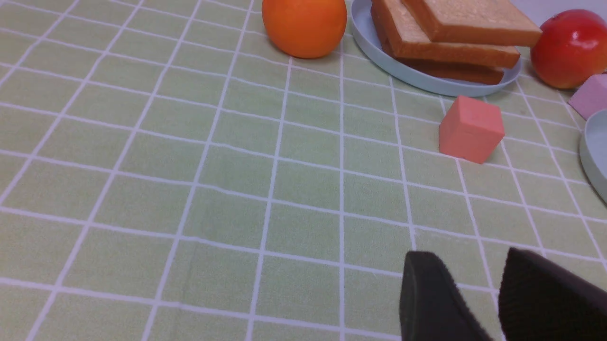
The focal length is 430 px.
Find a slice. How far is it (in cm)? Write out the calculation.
Location: (475, 22)
Edges: (415, 19), (534, 24)
Apparent size = √((534 - 415)² + (24 - 19)²) = 119 px
True size ≈ 10.9 cm
Depth = focal length · true size / apparent size = 430 · 10.9 / 119 = 39.4 cm
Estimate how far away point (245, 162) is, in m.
0.290
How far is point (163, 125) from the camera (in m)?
0.296
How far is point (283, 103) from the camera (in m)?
0.343
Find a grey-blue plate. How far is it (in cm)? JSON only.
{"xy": [446, 86], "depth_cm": 40.0}
